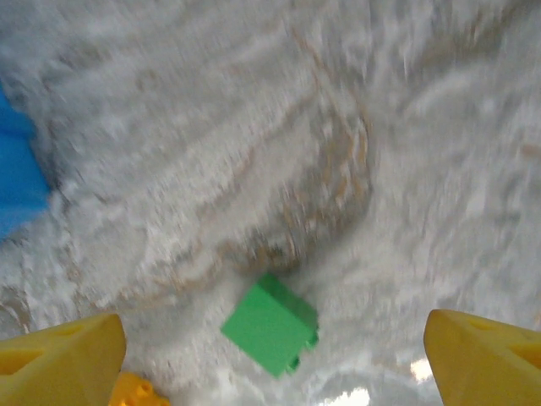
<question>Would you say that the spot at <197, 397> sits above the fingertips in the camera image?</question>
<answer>no</answer>
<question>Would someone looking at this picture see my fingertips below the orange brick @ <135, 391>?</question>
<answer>no</answer>
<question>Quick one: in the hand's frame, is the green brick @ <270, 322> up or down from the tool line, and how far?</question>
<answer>52mm down</answer>
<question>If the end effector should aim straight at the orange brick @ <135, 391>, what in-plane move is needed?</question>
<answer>82mm to the left; 113mm down</answer>
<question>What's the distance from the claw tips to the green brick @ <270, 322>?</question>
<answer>~75mm</answer>
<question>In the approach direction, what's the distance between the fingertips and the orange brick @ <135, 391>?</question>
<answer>~60mm</answer>
